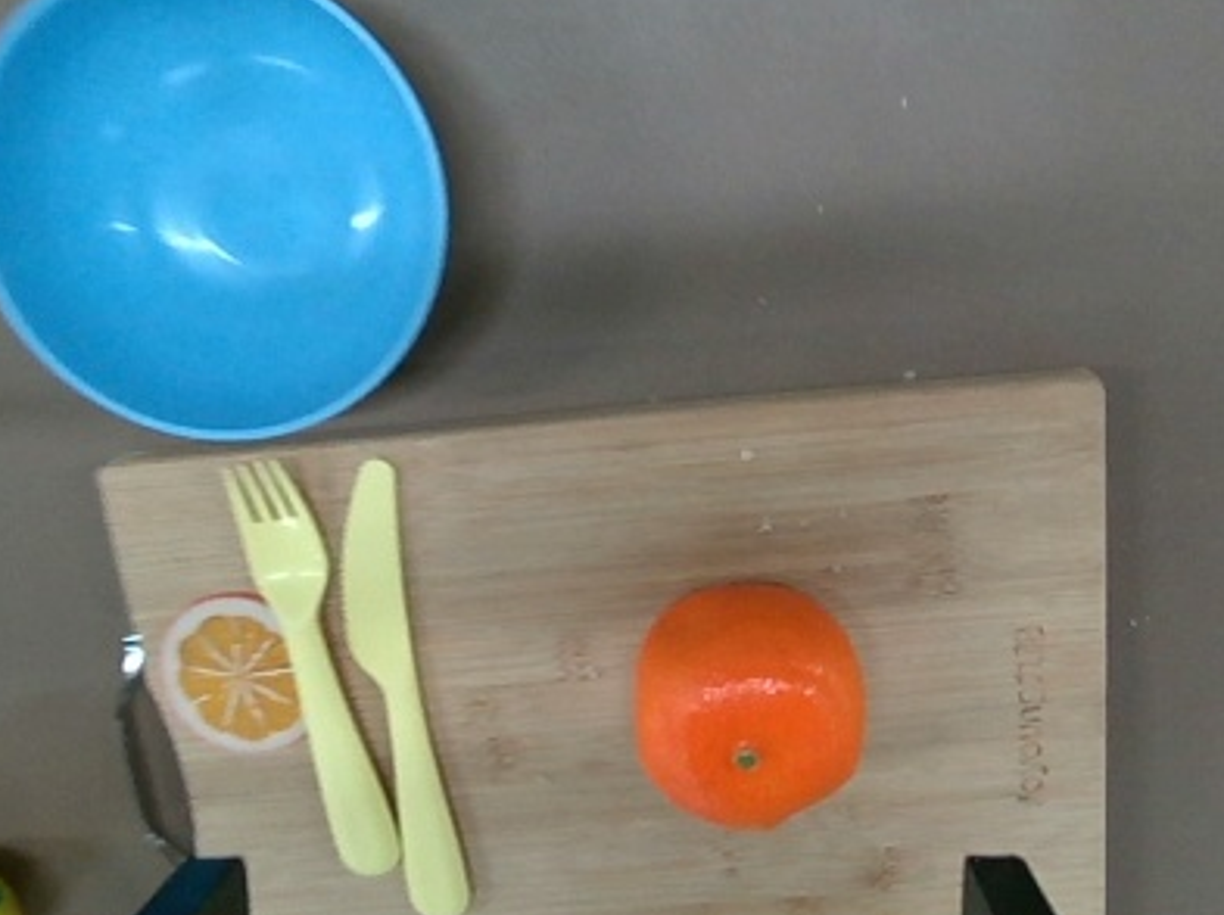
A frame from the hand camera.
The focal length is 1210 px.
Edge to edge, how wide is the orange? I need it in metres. 0.071 m
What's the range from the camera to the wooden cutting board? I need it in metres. 0.396 m
